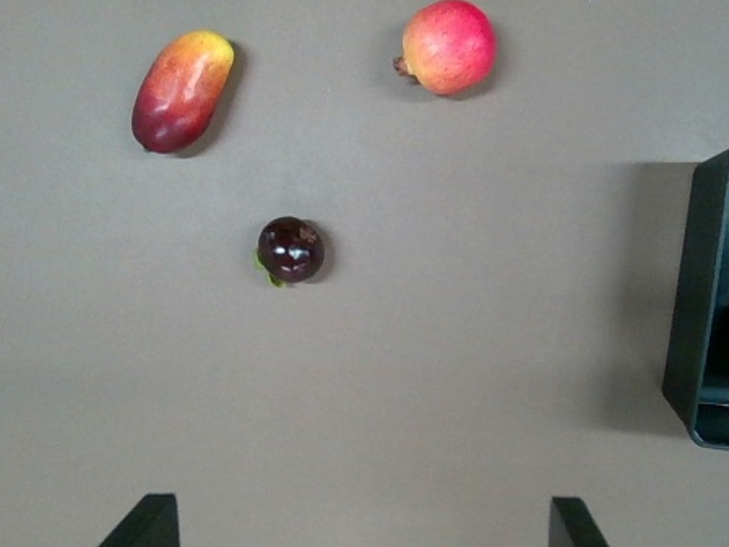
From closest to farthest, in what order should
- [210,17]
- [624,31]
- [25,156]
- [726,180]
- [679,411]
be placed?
[726,180]
[679,411]
[624,31]
[210,17]
[25,156]

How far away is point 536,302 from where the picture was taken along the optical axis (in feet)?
1.921

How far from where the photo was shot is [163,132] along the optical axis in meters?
0.578

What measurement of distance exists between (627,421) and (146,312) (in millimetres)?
485

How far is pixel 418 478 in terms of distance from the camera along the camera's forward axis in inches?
24.34

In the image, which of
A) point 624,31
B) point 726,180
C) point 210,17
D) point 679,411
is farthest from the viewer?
point 210,17

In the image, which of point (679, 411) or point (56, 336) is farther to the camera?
point (56, 336)

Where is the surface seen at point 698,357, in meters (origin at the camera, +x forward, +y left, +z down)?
(0.478, -0.264, 0.067)

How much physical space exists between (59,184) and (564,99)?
49.8 cm

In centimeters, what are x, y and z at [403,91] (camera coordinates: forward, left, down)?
(58.8, -3.7, -16.9)

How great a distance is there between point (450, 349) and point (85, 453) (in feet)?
1.309

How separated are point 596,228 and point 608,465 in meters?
0.229

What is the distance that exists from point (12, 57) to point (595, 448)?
2.254ft

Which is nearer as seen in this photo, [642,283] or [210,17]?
[642,283]

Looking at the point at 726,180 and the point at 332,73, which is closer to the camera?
the point at 726,180

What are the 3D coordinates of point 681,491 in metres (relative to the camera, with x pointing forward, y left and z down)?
(0.579, -0.305, 0.209)

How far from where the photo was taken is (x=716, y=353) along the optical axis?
1.844ft

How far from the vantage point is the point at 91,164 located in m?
0.641

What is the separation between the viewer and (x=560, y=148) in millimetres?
570

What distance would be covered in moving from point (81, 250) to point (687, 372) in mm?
581

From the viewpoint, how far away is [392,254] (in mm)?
603

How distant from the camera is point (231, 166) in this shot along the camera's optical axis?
0.620 meters

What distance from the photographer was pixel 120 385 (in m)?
0.657
